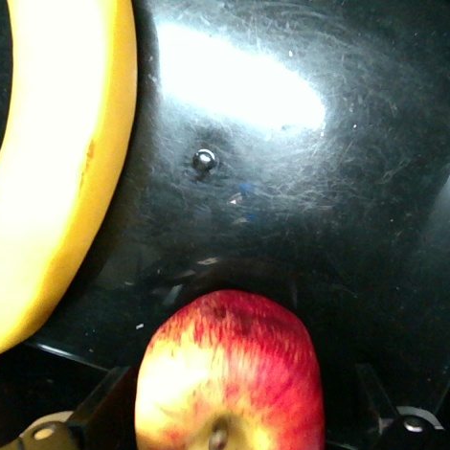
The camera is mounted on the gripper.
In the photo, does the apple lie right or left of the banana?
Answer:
right
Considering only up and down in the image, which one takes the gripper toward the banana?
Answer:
up
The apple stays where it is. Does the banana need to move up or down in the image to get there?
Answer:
down
